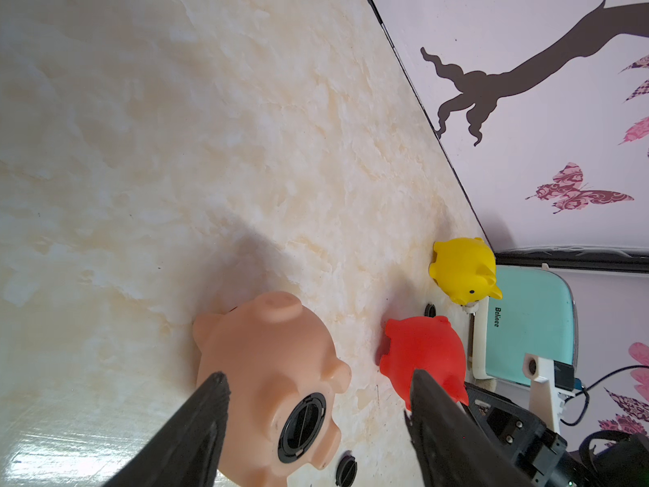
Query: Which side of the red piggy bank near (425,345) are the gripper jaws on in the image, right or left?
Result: Left.
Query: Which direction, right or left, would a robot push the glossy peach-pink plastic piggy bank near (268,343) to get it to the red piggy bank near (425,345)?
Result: Right.
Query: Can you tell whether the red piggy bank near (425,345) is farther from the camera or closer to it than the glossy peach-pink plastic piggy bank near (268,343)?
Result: Farther.
